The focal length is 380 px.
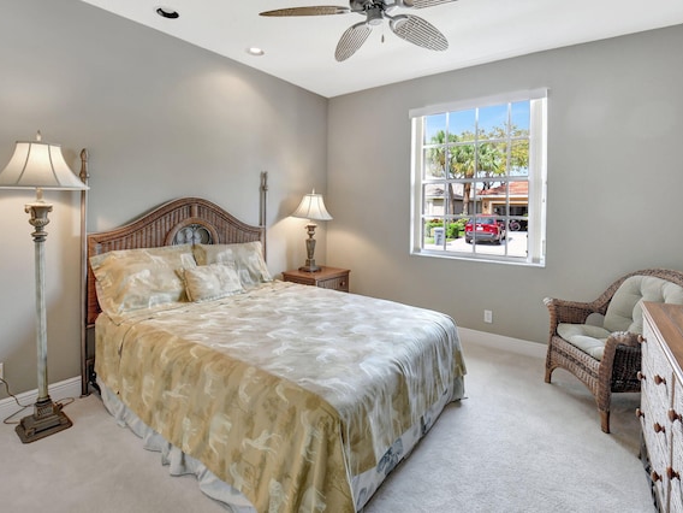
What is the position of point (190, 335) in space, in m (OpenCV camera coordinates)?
(-0.86, 0.45, 2.22)

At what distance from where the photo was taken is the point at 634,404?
2.64 m

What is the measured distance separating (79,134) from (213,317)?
164 cm

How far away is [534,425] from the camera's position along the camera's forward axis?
2414 mm

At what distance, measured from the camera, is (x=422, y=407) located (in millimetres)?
2131

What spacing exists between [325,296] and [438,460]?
4.95ft

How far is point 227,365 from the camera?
1848 mm

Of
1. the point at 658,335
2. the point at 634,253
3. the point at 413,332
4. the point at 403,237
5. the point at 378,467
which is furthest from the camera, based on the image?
the point at 403,237

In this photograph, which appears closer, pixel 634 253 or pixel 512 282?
pixel 634 253

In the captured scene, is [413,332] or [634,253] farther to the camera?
[634,253]

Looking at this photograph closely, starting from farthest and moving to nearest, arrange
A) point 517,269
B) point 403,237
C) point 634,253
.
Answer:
point 403,237, point 517,269, point 634,253

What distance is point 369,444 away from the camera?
1629 mm

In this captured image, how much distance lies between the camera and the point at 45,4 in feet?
8.53

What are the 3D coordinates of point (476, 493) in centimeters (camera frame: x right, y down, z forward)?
(66, 115, 185)

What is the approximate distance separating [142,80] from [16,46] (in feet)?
2.55

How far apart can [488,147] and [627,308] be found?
6.29ft

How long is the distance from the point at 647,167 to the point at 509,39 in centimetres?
152

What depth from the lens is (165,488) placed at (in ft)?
6.23

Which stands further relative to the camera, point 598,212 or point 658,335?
point 598,212

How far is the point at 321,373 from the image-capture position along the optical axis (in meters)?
1.74

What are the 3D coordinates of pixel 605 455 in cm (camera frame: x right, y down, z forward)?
(148, 111, 210)

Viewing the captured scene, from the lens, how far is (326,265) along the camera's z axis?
16.6 feet

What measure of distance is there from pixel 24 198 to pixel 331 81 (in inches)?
119
